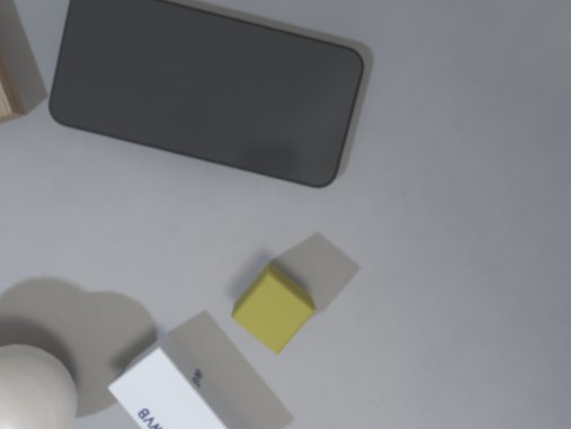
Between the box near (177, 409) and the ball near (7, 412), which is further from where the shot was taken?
box
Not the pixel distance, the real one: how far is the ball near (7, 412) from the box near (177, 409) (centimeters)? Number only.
8.2
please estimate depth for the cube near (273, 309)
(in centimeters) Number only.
28.4
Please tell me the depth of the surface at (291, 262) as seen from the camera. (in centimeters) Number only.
31.3
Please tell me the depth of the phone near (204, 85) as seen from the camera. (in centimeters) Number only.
29.5
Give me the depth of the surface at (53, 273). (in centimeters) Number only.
31.0
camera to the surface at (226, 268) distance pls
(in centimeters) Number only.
31.3
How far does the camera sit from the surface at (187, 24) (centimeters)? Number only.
29.2
